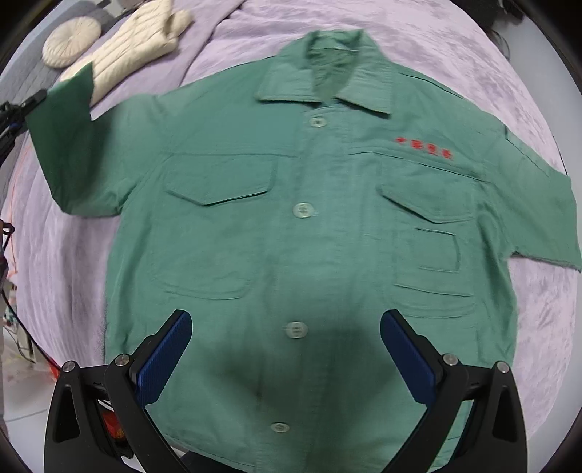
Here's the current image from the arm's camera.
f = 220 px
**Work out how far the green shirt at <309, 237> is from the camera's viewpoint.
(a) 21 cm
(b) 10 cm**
a

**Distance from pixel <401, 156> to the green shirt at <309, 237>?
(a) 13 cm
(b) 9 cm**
a

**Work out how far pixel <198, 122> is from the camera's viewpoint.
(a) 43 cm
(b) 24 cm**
b

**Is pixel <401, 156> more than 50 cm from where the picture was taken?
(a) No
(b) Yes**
a

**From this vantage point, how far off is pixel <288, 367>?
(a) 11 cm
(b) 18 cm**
b

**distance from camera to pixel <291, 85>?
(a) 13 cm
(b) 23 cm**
b

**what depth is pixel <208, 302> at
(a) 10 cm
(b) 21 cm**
b

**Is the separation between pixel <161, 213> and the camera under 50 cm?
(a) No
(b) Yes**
b

